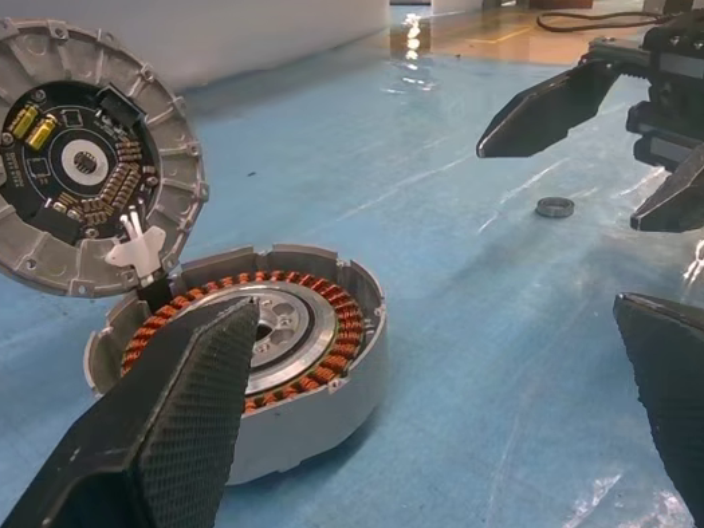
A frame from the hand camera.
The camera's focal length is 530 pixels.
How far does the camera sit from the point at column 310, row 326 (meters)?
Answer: 0.178 m
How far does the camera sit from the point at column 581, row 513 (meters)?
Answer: 0.139 m
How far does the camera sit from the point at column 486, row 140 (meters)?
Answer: 0.211 m
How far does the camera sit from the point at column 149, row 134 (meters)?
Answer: 0.204 m
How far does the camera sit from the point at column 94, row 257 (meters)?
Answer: 0.191 m
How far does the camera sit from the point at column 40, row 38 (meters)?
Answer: 0.178 m
